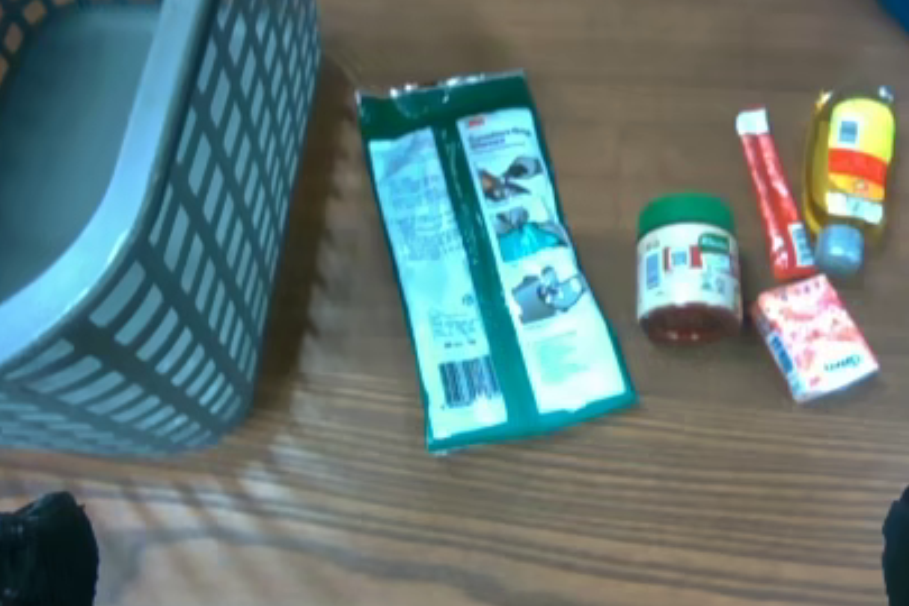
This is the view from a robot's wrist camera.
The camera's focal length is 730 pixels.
- Euclidean distance to the barcode at <467, 375> from fingertips (inches): 15.0
- fingertip plane to the teal packet at <517, 349> (inches): 13.5
